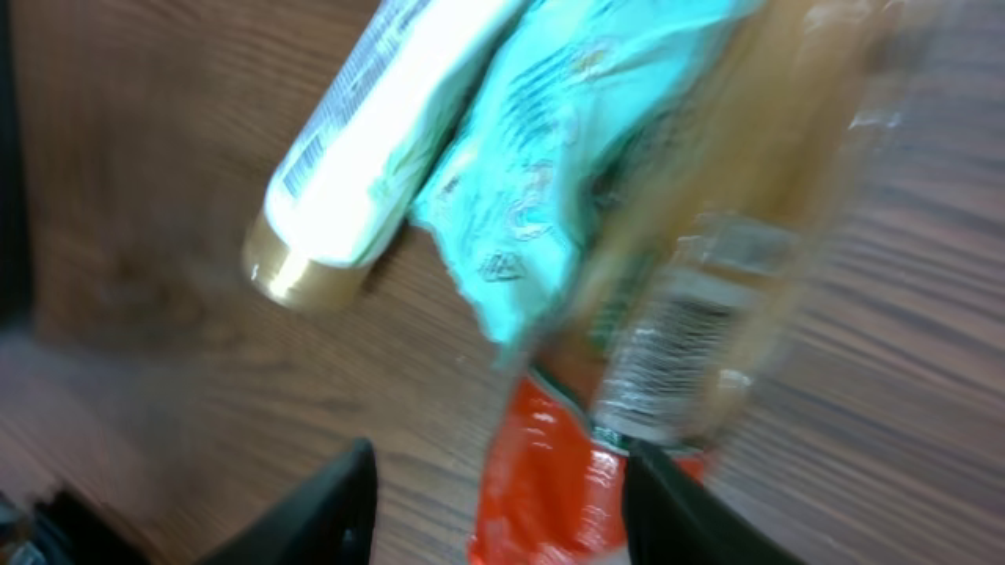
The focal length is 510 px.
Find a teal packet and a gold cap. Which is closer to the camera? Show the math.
Teal packet: pixel (599, 63), depth ≈ 13.0 cm
Gold cap: pixel (308, 284), depth ≈ 18.6 cm
Compare the depths: 13.0 < 18.6
Answer: teal packet
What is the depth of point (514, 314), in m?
0.16
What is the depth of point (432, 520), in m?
0.23
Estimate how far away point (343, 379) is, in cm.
24.3
